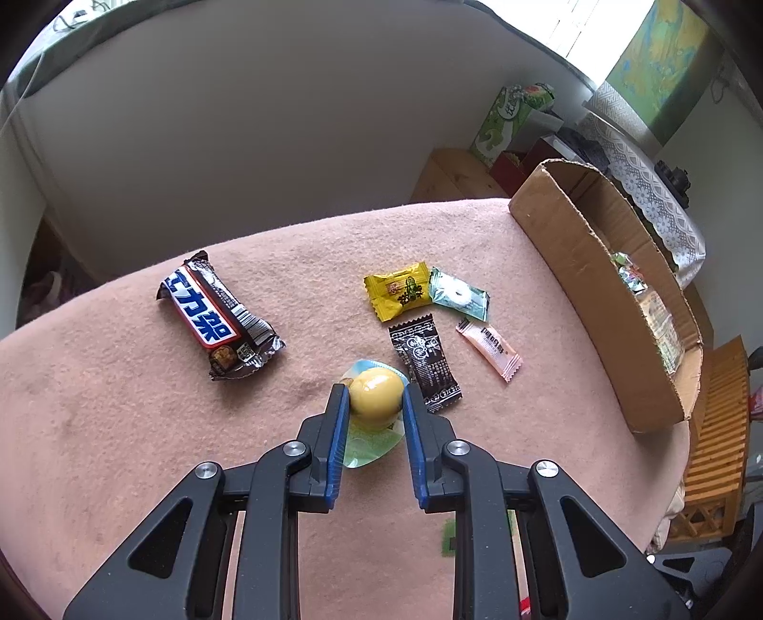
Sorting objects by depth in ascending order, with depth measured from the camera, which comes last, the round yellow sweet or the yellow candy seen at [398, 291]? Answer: the yellow candy
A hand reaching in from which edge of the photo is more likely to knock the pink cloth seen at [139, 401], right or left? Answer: left
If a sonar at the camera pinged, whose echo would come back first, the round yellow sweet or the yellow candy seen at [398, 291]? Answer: the round yellow sweet
